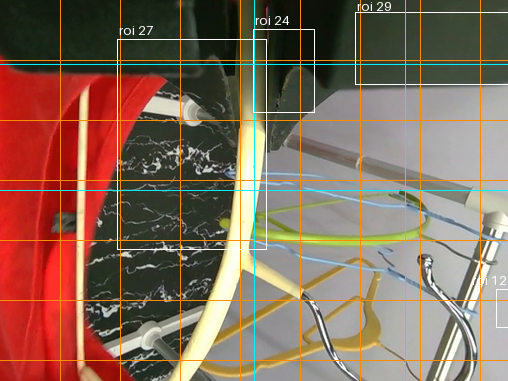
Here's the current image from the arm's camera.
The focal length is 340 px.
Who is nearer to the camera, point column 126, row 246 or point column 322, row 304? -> point column 126, row 246
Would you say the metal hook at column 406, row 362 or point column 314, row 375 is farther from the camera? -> point column 314, row 375
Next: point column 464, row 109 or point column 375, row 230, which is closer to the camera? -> point column 464, row 109
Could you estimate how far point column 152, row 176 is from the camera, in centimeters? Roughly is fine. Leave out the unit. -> 66
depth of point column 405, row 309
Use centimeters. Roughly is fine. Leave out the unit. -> 67
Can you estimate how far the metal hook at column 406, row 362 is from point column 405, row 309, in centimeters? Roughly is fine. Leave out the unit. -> 10
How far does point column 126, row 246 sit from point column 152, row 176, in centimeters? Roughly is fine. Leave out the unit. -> 15
